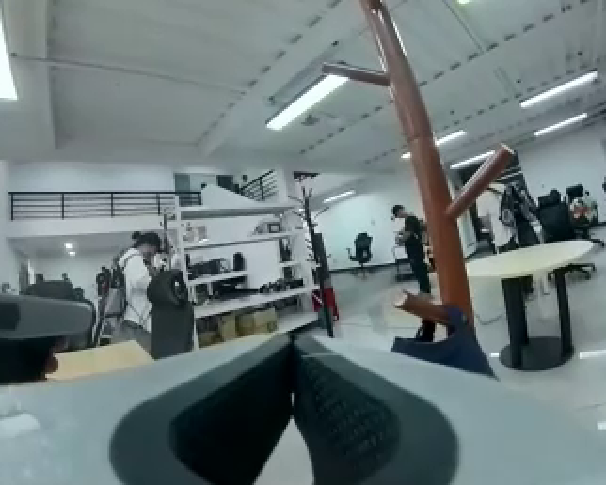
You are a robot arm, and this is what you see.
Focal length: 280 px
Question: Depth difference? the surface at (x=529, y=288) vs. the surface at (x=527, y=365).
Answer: Around 1.40 meters

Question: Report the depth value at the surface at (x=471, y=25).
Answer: Around 2.02 meters

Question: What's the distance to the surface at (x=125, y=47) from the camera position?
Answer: Around 1.67 meters

